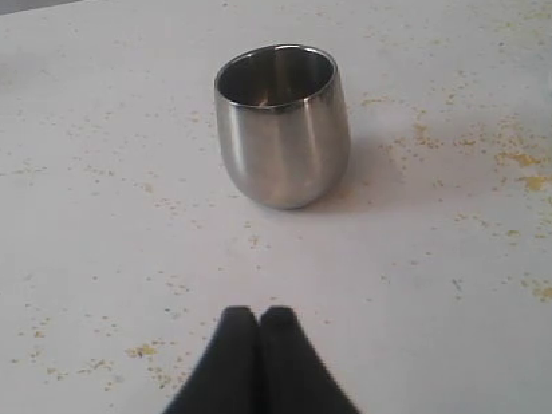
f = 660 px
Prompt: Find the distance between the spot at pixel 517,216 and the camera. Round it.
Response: 0.35 m.

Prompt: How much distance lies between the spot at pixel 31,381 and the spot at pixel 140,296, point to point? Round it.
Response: 0.06 m.

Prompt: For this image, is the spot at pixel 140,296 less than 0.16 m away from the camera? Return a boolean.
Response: False

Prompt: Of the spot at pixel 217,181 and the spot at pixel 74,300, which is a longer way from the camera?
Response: The spot at pixel 217,181.

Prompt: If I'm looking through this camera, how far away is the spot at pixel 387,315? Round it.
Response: 0.31 m.

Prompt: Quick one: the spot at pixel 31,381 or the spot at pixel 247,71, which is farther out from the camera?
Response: The spot at pixel 247,71.

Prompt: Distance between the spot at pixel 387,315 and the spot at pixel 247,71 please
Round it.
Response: 0.16 m.

